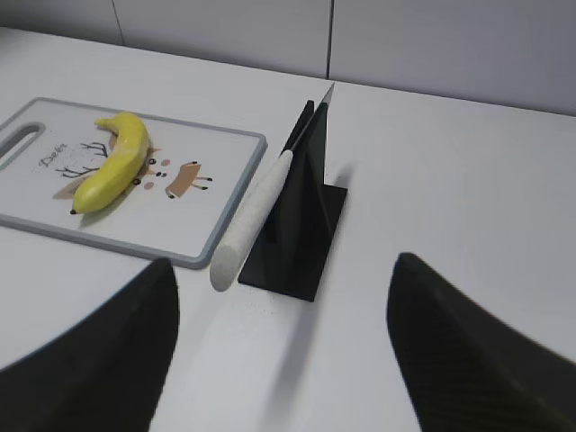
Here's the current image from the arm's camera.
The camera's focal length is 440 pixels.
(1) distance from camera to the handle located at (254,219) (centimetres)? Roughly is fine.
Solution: The depth is 30 centimetres.
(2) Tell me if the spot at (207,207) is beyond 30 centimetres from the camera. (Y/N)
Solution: Y
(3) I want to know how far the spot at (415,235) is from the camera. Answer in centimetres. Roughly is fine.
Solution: The spot at (415,235) sits about 47 centimetres away.
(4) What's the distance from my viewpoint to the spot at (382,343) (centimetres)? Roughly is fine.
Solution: Maybe 39 centimetres.
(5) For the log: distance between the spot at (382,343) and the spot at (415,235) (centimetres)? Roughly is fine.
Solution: Around 13 centimetres.
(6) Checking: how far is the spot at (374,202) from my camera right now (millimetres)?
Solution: The spot at (374,202) sits about 507 millimetres away.
